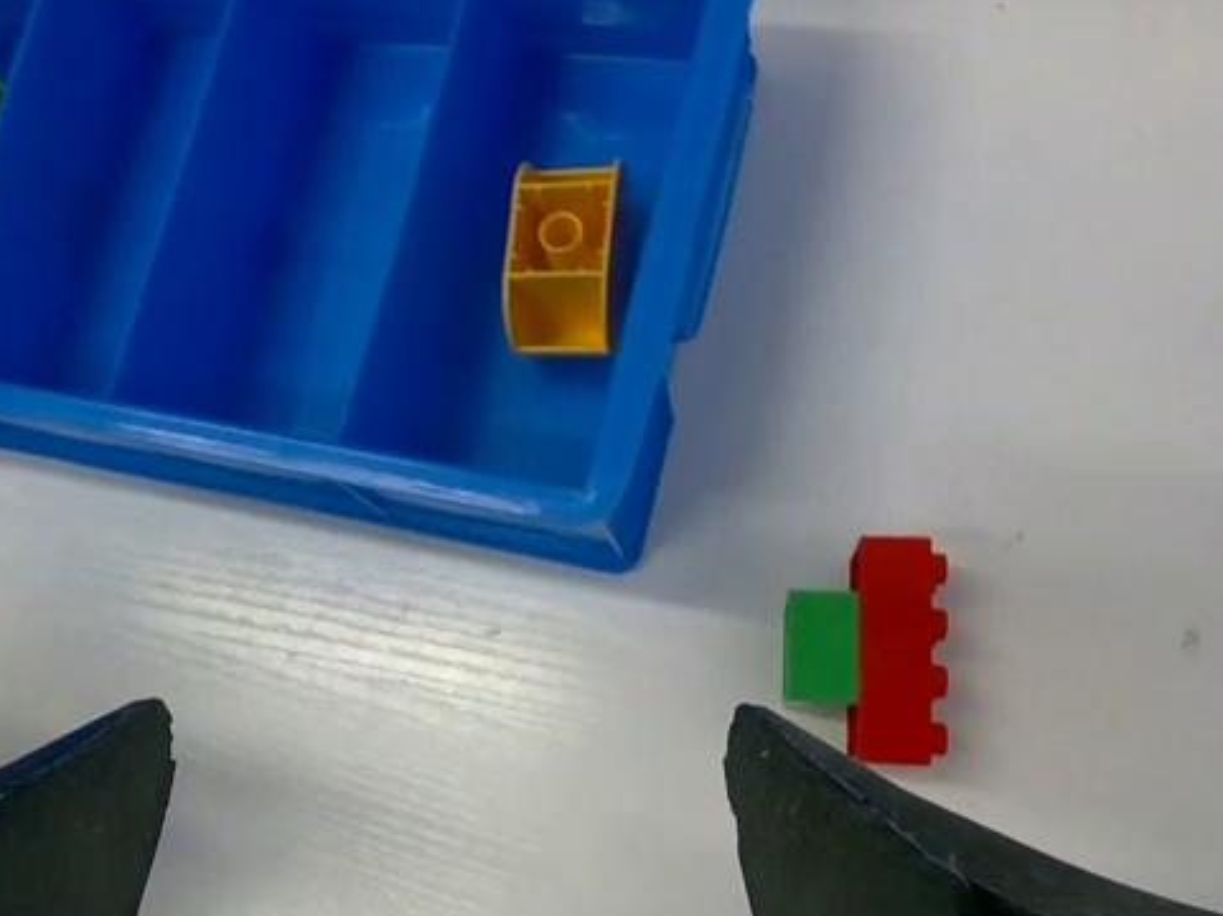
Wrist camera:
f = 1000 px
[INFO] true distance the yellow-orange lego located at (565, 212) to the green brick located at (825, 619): 15 cm
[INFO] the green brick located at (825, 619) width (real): 2 cm
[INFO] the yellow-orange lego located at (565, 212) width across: 3 cm
